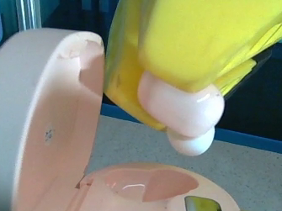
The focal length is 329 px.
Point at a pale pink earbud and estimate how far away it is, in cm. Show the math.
Location: (187, 115)
Endpoints: (145, 110), (217, 123)
Size in pixels = √((217 − 145)² + (123 − 110)²) = 73 px
True size ≈ 1.7 cm
Depth = focal length × true size ÷ size in pixels = 329 × 1.7 ÷ 73 = 7.7 cm
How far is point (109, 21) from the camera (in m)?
0.71
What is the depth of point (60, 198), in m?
0.07
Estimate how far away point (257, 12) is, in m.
0.07
